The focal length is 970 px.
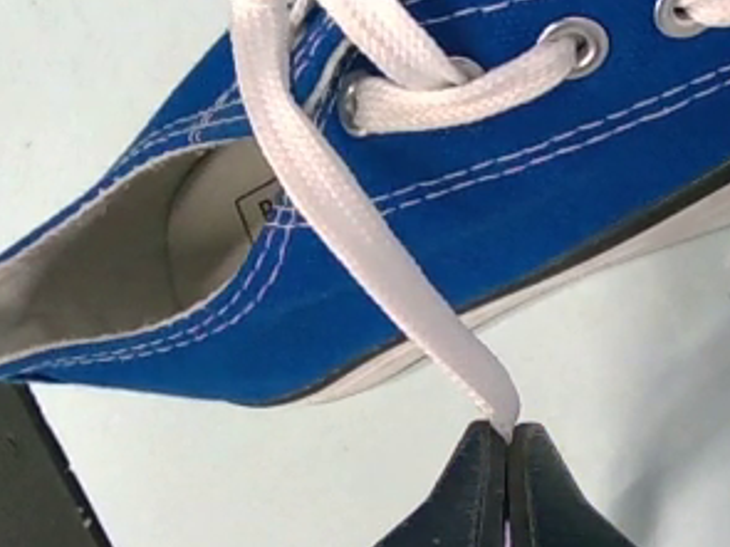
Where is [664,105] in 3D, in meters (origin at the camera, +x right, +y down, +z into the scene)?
(0.043, -0.024, 0.135)

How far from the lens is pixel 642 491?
0.620ft

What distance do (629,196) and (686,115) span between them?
0.019 metres

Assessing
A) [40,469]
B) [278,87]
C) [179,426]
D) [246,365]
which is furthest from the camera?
[40,469]

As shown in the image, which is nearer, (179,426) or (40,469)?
(179,426)

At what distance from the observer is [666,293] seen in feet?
0.594

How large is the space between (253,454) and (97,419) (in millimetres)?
68

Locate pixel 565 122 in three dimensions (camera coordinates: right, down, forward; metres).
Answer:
(0.029, -0.022, 0.138)

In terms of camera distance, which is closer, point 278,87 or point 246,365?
point 278,87

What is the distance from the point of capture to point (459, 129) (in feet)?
0.453

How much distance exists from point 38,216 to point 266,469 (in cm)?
11.5

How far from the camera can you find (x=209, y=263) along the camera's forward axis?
0.758 ft

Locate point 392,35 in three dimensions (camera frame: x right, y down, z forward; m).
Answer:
(0.004, -0.030, 0.125)

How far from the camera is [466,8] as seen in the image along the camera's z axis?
0.413ft

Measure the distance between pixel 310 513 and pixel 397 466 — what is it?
3.4 cm

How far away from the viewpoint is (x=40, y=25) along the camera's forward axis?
0.305m

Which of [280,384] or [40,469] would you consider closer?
[280,384]

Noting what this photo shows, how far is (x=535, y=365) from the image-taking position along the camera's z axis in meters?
0.203

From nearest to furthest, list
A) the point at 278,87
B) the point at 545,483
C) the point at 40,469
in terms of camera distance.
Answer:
1. the point at 545,483
2. the point at 278,87
3. the point at 40,469

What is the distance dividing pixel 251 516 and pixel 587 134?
0.551ft

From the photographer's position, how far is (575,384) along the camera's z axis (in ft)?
0.646

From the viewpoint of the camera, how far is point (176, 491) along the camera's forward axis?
0.289 meters
